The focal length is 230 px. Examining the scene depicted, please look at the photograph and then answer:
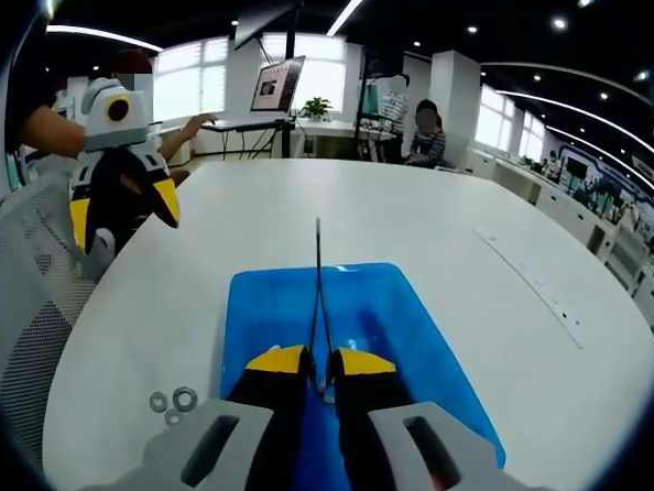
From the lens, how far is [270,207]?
36.5cm

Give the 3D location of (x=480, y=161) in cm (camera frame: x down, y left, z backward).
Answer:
(-117.4, -216.0, -259.1)

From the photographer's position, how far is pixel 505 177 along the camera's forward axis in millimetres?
2285

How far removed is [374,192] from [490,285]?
306mm

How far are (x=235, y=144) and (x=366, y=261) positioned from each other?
14.403ft

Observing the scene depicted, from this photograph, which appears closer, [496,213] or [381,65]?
[496,213]

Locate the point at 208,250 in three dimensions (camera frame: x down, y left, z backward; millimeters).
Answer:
(6, 141, -253)

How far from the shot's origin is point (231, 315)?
0.12 m

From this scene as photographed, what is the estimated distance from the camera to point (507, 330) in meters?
0.18

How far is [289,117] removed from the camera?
27.37 inches

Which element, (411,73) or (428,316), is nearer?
(428,316)

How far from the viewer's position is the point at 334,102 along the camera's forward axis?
3711 mm

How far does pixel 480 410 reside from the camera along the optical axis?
0.246 feet

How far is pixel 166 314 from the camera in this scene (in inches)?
6.56

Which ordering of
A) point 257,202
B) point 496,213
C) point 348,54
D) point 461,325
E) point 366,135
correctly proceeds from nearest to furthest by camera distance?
1. point 461,325
2. point 257,202
3. point 496,213
4. point 366,135
5. point 348,54

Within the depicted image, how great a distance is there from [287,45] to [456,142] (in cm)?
195.0

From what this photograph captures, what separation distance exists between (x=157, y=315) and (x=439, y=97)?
182.60 inches

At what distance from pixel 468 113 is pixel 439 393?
15.239ft

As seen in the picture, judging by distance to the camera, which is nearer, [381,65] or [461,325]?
[461,325]

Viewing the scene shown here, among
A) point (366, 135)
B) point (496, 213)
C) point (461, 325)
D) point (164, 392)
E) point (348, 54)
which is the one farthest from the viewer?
point (348, 54)

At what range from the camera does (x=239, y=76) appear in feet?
10.56

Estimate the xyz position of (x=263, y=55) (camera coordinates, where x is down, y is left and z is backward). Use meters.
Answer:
(-3.476, 1.138, -3.084)

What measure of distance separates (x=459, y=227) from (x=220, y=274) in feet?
1.27
